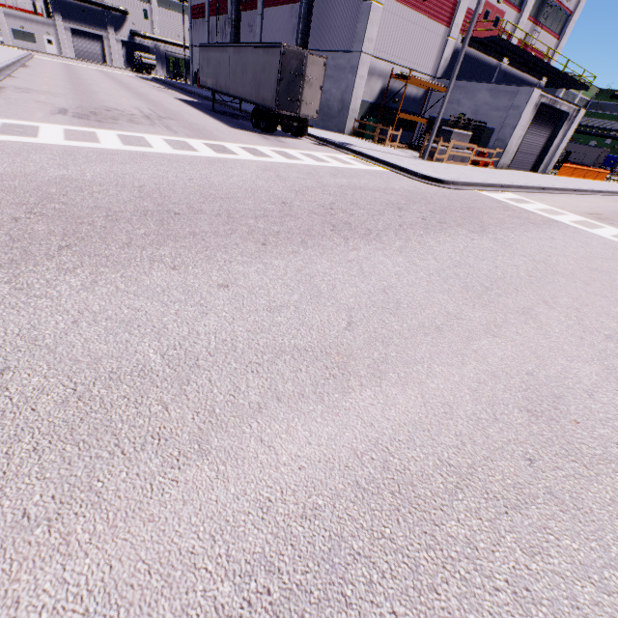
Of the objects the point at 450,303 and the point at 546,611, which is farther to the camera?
the point at 450,303

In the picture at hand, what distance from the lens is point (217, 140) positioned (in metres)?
12.8

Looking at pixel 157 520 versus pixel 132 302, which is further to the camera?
pixel 132 302

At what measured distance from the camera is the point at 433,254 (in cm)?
625

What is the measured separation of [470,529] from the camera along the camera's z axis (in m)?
2.05

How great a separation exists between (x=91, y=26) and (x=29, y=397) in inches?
3359

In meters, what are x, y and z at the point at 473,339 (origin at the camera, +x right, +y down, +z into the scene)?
(2.10, 0.39, 3.95)

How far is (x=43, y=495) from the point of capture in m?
1.79

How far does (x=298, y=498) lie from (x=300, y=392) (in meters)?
0.88

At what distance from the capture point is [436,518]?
2.08 meters

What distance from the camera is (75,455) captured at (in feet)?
6.55

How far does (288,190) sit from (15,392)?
7287 mm

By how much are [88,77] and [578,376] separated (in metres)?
40.1

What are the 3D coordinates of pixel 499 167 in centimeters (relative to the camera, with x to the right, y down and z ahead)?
(1388, -1029, 2248)

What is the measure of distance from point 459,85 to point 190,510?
30.9 m

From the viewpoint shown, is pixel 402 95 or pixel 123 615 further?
pixel 402 95

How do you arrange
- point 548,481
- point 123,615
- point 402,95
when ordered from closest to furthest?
1. point 123,615
2. point 548,481
3. point 402,95

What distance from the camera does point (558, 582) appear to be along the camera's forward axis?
1894 millimetres

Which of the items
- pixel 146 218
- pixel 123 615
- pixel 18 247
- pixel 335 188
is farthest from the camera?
pixel 335 188

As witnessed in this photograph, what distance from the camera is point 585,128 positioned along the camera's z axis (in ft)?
238

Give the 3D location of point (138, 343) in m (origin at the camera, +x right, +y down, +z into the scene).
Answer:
(-1.59, 0.32, 2.88)

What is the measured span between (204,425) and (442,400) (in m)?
2.18

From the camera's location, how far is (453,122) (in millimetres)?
24531
